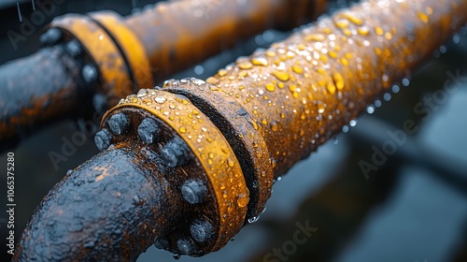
* **measured depth of the pipe flange at pixel column 184, row 166:** 65.7cm
* **measured depth of the metal bolt at pixel column 176, row 152:** 64.4cm
* **measured depth of the surface at column 236, row 120:** 68.0cm
* **measured depth of the surface at column 95, row 223:** 61.4cm
